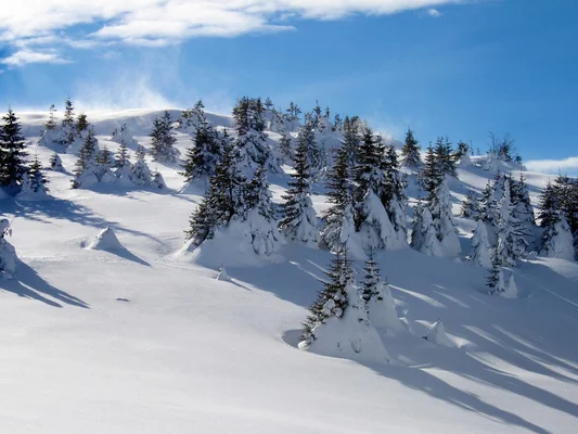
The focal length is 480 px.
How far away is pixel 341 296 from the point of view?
18.1 metres

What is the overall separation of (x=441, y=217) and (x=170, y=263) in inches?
918

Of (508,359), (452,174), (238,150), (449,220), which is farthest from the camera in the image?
(452,174)

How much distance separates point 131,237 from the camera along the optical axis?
3162 centimetres

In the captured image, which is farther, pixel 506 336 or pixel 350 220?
pixel 350 220

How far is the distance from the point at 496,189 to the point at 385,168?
68.4 ft

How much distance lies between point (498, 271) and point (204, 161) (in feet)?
105

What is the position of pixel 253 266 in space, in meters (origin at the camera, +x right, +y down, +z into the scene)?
(-2.21, 3.05, 29.76)

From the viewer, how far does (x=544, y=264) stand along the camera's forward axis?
37.5 metres

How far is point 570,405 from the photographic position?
1514 centimetres

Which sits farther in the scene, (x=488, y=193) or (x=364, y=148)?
(x=488, y=193)

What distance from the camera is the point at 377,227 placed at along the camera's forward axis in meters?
36.6

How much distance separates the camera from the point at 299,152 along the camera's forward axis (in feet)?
114

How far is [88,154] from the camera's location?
60566 millimetres

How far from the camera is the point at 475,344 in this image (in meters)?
23.3

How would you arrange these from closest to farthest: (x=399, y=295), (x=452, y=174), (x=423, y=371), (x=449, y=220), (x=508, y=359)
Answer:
(x=423, y=371), (x=508, y=359), (x=399, y=295), (x=449, y=220), (x=452, y=174)

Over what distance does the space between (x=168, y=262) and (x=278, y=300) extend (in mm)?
7763

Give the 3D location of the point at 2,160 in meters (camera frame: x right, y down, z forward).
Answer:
(-27.26, -5.43, 45.54)

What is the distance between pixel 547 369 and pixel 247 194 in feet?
63.1

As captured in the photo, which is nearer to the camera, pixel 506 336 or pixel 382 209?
pixel 506 336

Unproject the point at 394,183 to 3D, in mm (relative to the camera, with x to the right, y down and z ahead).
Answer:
(8503, -2677, 39045)

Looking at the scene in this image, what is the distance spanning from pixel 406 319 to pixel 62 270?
1692 centimetres

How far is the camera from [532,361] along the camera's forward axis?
22391mm
